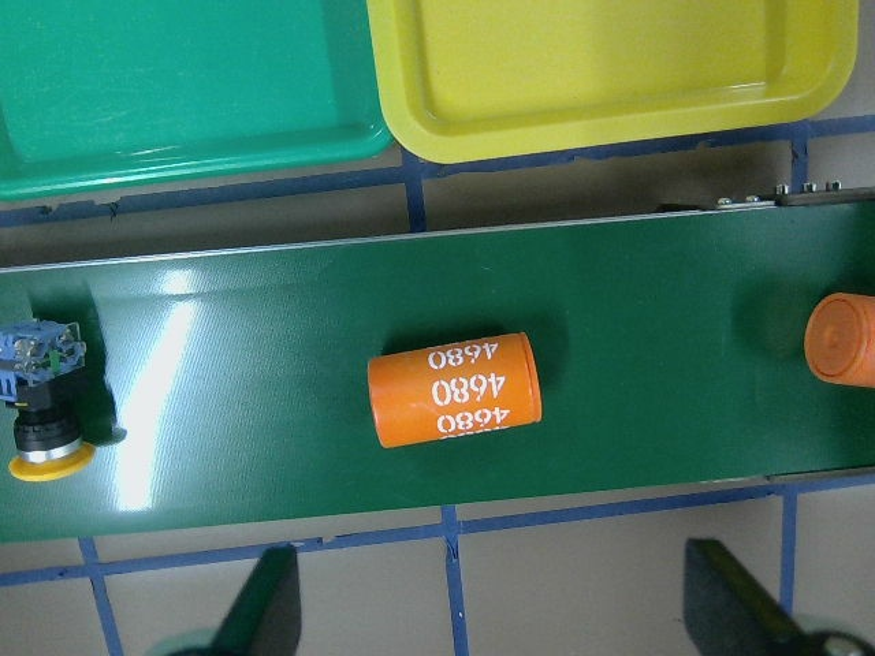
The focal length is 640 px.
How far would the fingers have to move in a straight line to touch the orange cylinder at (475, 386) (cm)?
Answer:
14.8
